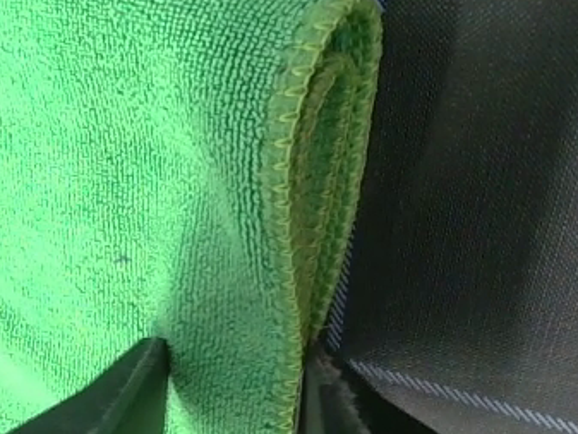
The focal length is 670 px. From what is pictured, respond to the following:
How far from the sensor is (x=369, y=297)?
14.0cm

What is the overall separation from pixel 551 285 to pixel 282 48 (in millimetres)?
66

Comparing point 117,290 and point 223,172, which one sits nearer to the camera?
point 223,172

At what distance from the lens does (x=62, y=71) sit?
0.12 m

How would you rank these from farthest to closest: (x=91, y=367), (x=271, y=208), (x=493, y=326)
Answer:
(x=91, y=367) → (x=493, y=326) → (x=271, y=208)

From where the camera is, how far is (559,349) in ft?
0.42

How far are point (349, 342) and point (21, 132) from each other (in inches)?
3.21

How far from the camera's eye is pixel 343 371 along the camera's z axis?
12.0cm

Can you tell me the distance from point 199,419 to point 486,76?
8.8cm

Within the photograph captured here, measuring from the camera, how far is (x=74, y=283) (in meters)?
0.15

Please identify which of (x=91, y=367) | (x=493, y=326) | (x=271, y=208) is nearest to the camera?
(x=271, y=208)

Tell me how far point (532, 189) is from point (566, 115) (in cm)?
1.4

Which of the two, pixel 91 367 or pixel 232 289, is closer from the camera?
pixel 232 289

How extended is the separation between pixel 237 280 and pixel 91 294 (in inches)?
1.66

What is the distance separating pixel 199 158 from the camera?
0.380ft

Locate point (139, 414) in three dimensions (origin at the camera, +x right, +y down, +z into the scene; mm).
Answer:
(-24, 32, 104)

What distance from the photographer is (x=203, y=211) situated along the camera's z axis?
0.12 meters

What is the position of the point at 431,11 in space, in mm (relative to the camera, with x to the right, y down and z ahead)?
(23, -34, 116)

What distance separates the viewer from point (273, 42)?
10.3 cm

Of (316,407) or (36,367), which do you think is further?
(36,367)

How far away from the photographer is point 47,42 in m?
0.12

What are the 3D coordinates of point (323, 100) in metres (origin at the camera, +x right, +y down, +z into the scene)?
(0.005, -0.019, 0.111)

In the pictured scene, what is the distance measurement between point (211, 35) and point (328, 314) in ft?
0.22
